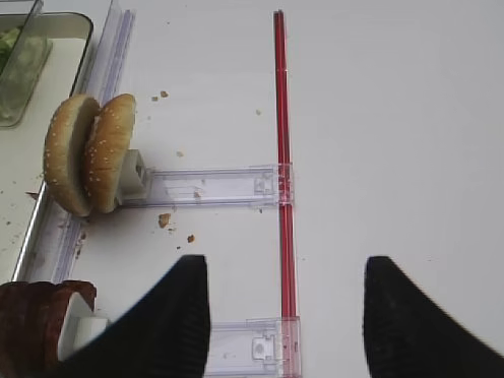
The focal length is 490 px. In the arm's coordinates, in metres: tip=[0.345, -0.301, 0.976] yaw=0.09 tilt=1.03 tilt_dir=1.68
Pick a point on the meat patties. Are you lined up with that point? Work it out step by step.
Meat patties: pixel (25, 329)
Where the gripper would land if lowered straight down: below the picture
Gap right in the picture ≈ -0.147 m
Gap up in the picture ≈ 0.036 m
Picture right, in the arm's axes = (cos(yaw), sin(yaw)) = (cos(0.09), sin(0.09)) = (0.996, 0.090)
Picture up, in the arm's axes = (-sin(yaw), cos(yaw)) = (-0.090, 0.996)
Move = gap right × picture right + gap up × picture up = -0.147 × (0.996, 0.090) + 0.036 × (-0.090, 0.996) = (-0.150, 0.023) m
New position = tip + move = (0.345, -0.301) + (-0.150, 0.023) = (0.195, -0.278) m
Length of the move = √((-0.150)² + 0.023²) = 0.152 m
Lined up (within 0.02 m)? 0.152 ≥ 0.02, so no
